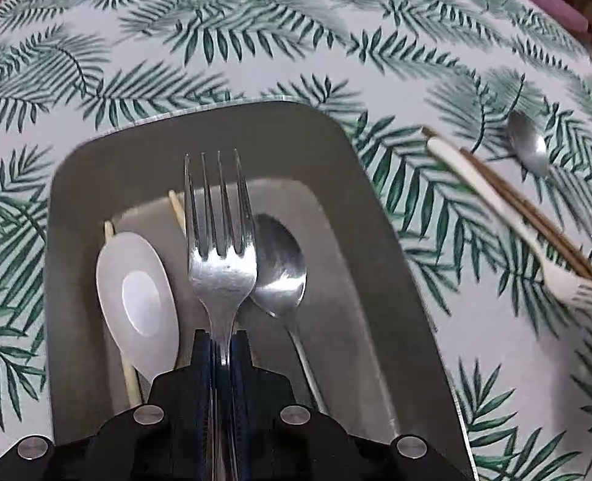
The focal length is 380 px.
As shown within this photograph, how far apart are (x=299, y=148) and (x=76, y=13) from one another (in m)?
0.34

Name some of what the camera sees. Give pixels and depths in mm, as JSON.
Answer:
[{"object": "metal fork", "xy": [222, 273], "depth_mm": 139}, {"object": "metal spoon", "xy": [279, 267], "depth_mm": 160}, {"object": "white spoon", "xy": [136, 298], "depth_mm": 143}, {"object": "grey metal tray", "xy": [198, 119], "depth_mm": 154}]

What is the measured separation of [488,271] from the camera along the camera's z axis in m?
0.19

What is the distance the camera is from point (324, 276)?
0.574 ft

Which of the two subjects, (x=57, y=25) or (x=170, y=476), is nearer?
(x=170, y=476)

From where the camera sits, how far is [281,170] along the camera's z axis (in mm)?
194

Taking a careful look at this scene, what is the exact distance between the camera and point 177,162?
0.556 feet

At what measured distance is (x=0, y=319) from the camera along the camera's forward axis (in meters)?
0.15

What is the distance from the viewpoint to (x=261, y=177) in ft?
0.64

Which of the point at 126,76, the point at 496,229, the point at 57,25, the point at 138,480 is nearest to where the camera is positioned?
the point at 138,480

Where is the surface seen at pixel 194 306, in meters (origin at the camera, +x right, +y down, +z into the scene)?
(-0.045, 0.030, 0.161)

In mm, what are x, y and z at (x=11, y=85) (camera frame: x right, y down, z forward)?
(-244, -143, 241)

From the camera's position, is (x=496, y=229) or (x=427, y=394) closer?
(x=427, y=394)

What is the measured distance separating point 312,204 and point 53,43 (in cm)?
30.8

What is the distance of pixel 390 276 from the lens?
137 mm

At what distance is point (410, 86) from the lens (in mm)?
258

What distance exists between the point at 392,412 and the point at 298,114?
13.5cm

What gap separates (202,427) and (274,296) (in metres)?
0.09
